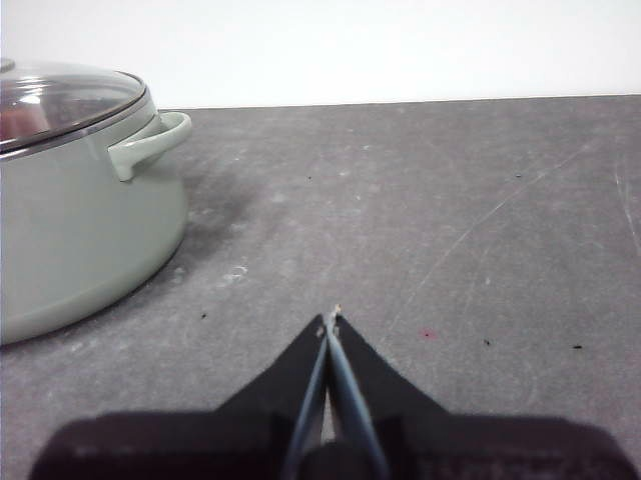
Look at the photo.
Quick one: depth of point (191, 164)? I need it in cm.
58.2 cm
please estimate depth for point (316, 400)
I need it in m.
0.107 m
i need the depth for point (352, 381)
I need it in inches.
3.5 in
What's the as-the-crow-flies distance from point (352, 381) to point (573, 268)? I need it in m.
0.305 m
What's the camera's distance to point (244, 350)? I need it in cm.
29.6 cm
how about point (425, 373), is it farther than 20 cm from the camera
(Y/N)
Y
